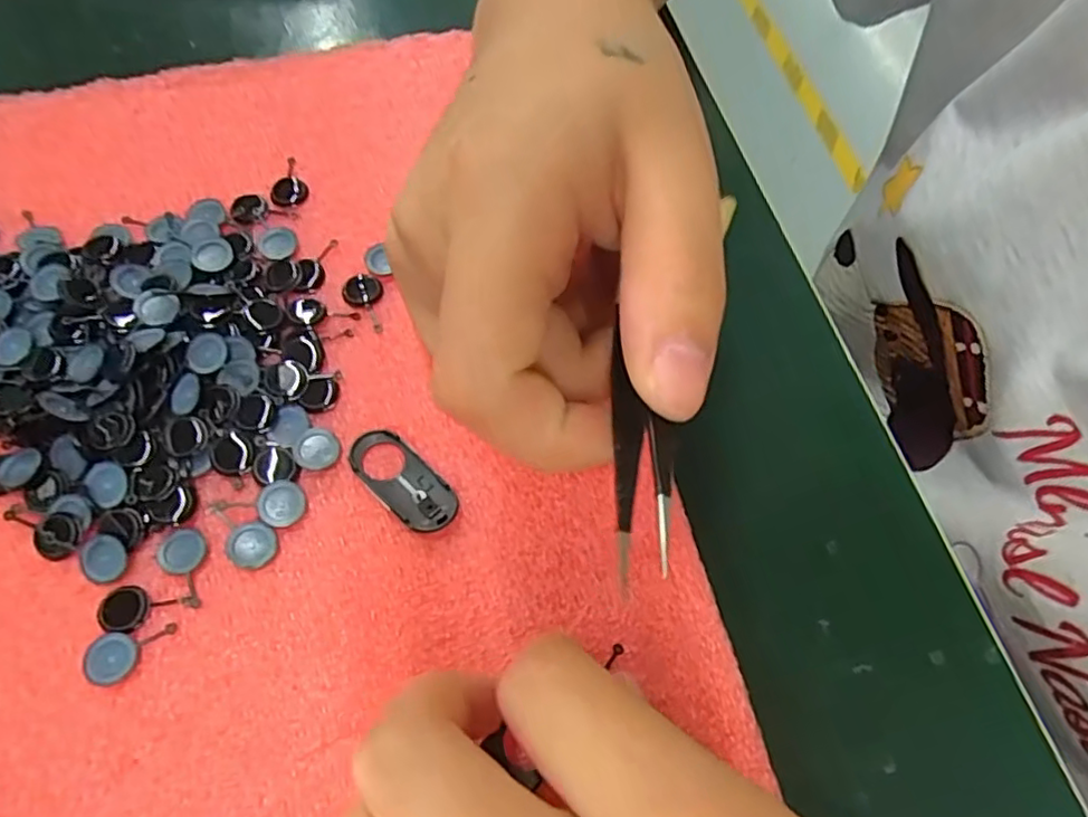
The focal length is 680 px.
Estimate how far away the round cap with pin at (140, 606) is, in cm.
14.9
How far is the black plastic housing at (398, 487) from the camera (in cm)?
16.2
